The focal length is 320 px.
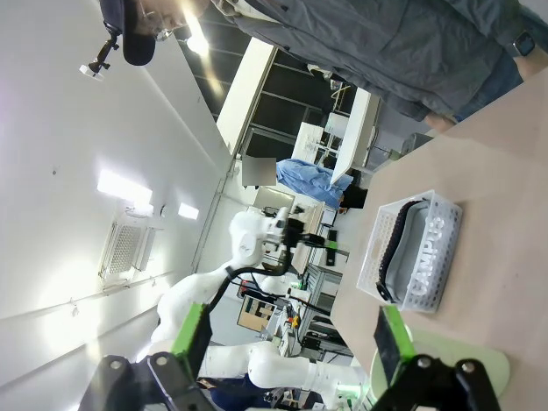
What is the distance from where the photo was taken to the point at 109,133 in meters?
2.061

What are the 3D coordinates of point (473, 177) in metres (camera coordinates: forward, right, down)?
(0.546, 0.392, -0.058)

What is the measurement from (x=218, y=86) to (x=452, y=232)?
4.711 m

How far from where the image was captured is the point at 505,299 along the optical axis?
34.6 centimetres

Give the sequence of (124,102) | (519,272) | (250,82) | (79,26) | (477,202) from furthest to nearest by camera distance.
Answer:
(250,82) > (124,102) > (79,26) > (477,202) > (519,272)

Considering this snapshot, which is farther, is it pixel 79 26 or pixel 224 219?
pixel 224 219

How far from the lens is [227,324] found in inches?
157.11

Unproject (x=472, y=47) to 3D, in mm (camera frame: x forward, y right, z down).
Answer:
(474, 377, -303)

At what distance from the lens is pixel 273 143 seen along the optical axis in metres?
4.748

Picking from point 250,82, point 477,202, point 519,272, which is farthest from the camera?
point 250,82

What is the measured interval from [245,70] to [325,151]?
6.290ft

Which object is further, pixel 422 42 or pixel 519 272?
pixel 422 42

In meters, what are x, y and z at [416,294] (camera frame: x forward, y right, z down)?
(0.492, 0.242, 0.148)

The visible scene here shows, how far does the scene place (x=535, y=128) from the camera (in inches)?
13.49

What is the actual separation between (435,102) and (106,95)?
202.5 centimetres

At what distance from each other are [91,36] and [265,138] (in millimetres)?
3370

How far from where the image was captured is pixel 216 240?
4.666m

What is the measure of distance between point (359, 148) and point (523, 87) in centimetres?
157.9

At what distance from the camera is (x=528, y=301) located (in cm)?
29.2

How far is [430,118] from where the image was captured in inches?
29.04

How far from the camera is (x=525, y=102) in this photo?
371mm

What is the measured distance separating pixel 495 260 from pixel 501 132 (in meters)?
0.223

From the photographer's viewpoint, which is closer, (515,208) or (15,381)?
(515,208)
